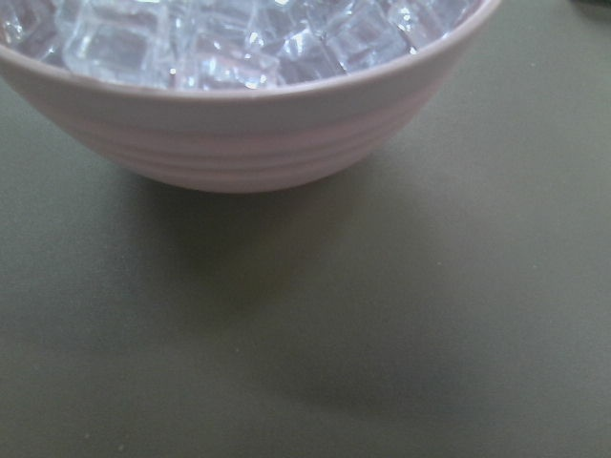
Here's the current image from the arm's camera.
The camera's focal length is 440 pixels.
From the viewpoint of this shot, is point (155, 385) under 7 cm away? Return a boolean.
false
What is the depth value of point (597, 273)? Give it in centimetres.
19.6
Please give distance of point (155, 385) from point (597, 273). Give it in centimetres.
19.1
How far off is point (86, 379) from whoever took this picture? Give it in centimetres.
16.2
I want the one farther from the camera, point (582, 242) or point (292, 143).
point (582, 242)
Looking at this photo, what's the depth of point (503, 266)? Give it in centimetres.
19.5
